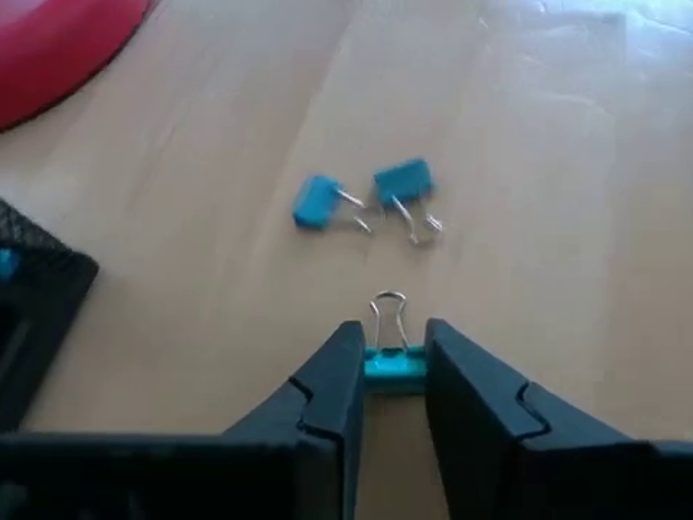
[request] Let me check the distance from the point at (651, 278) to the blue binder clip at (391, 366). Use m. Round it. Use a full sentence.
[reply] The segment joining the point at (651, 278) and the blue binder clip at (391, 366) has a length of 0.07 m.
[request] Please tell me the depth of the blue binder clip at (391, 366) as seen from the camera. Use m. Round it. Use a full sentence.
[reply] In camera coordinates, the blue binder clip at (391, 366) has a depth of 0.10 m.
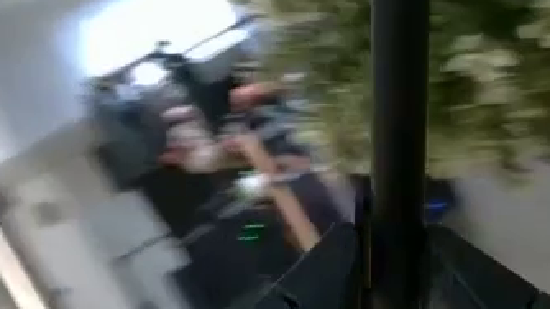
[request] Let me check the distance from the point at (119, 27) to the point at (481, 68). Use m. Round it. Use a full sentence.
[reply] The segment joining the point at (119, 27) and the point at (481, 68) has a length of 3.79 m.
[request] Please tell me the depth of the thin black pen at (401, 101) as seen from the camera. Use m. Round it. Use a full sentence.
[reply] In camera coordinates, the thin black pen at (401, 101) has a depth of 0.09 m.
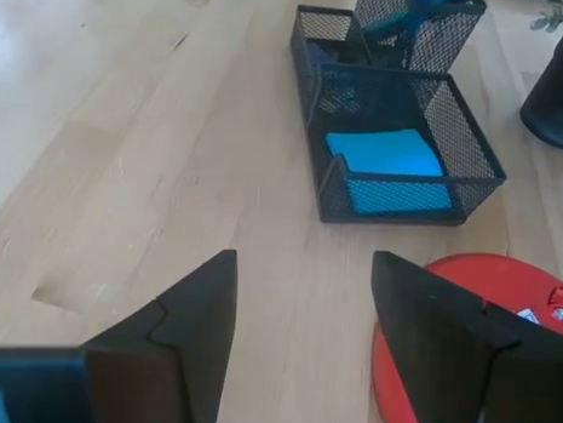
[request] Let me check the distance from the point at (469, 330) to the point at (251, 342). Use m. Round it. Use a full sentence.
[reply] The segment joining the point at (469, 330) and the point at (251, 342) has a length of 0.16 m.
[request] Please tell me the depth of the point at (358, 407) as seen from the camera. Use m. Round it. Use a full sentence.
[reply] In camera coordinates, the point at (358, 407) has a depth of 0.21 m.
